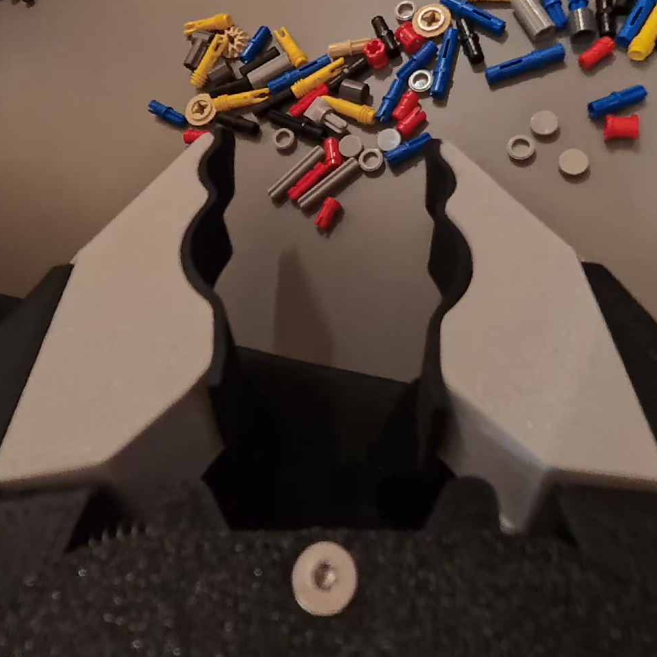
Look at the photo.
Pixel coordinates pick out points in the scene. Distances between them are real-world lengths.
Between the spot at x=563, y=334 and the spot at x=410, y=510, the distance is 8cm.
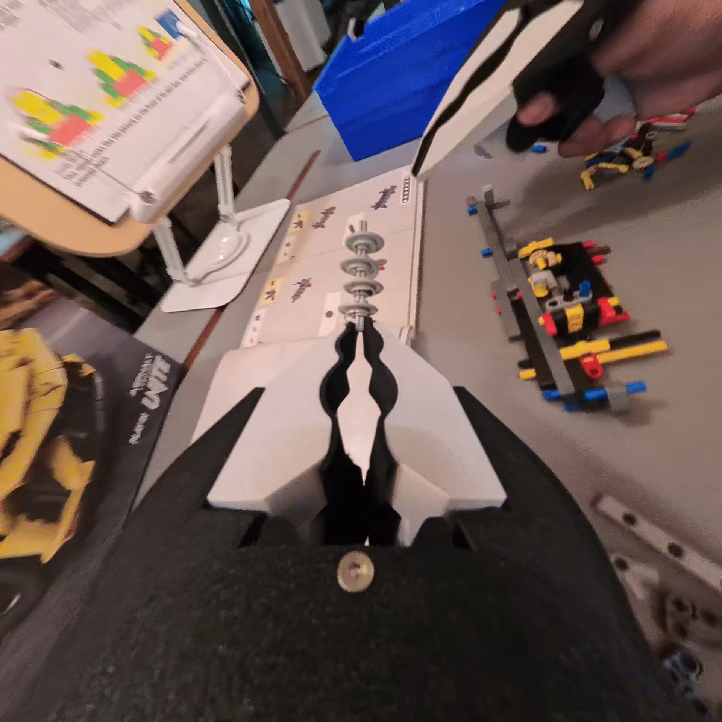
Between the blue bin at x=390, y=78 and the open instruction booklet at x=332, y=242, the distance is 21cm.
